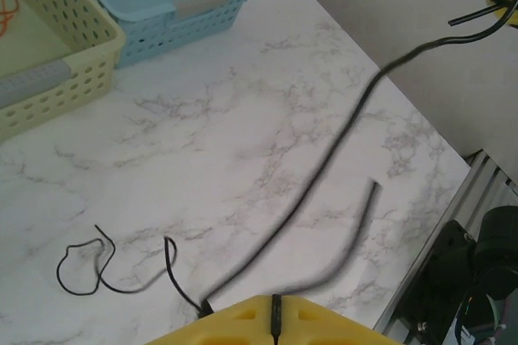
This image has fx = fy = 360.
Was the camera aimed too far right to have the pale green basket at (x=49, y=66) centred?
Options: no | yes
=> yes
Does a rightward nudge carry the pale green basket at (x=49, y=66) toward the centre or away from the centre of the image?
Options: toward the centre | away from the centre
=> toward the centre
